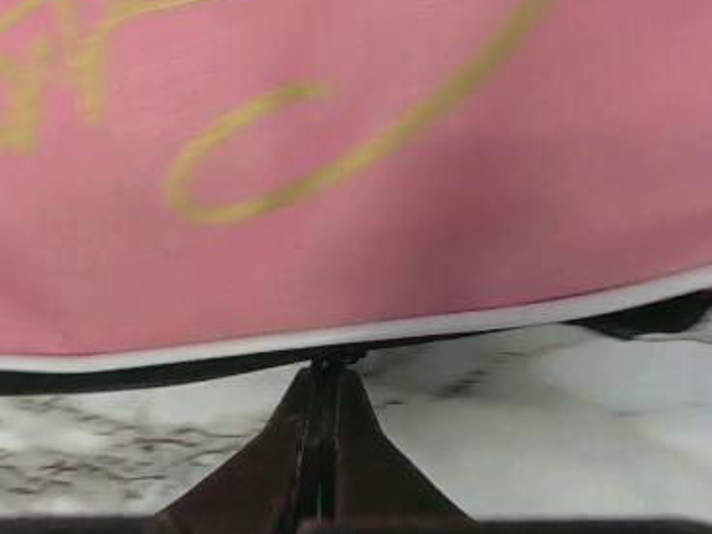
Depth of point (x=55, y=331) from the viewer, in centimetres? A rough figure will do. I'd say 16 centimetres.
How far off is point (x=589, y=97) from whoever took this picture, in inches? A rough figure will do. Maybe 5 inches.
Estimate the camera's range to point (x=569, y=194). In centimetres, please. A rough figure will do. The depth is 12 centimetres.
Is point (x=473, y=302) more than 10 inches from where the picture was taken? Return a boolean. false
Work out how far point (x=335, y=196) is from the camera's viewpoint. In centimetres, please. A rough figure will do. Somewhere near 13 centimetres.
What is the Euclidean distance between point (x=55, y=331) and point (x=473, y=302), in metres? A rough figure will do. Approximately 0.09 metres.
